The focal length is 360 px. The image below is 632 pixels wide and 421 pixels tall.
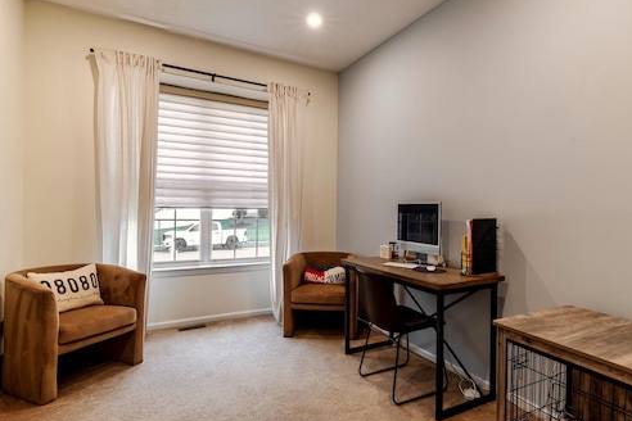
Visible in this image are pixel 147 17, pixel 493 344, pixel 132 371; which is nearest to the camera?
pixel 493 344

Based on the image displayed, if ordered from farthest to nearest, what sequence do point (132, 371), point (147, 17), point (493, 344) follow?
point (147, 17) > point (132, 371) > point (493, 344)

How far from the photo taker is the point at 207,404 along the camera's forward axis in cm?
226

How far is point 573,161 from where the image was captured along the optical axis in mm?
1922

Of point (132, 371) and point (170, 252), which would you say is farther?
point (170, 252)

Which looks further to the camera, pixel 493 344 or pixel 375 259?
pixel 375 259

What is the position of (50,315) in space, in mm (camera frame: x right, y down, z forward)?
(-1603, 642, 2269)

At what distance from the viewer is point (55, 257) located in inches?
125

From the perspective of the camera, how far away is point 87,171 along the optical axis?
10.8 feet

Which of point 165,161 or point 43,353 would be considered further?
point 165,161

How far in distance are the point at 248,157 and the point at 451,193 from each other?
2.33 meters

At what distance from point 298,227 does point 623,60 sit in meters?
3.00

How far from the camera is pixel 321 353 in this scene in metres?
3.01

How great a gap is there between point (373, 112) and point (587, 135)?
2.12 meters

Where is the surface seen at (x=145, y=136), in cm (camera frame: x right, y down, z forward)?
(-153, -66, 340)

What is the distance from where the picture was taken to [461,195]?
263 cm

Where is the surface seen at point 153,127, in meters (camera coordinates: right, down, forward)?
(-1.47, -0.75, 3.43)

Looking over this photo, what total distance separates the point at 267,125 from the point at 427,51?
1830mm

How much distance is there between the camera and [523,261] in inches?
85.1

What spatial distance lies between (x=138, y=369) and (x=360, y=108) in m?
3.17

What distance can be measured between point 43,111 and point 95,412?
242cm

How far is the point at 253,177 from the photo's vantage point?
4151mm

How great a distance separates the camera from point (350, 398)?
2276 millimetres
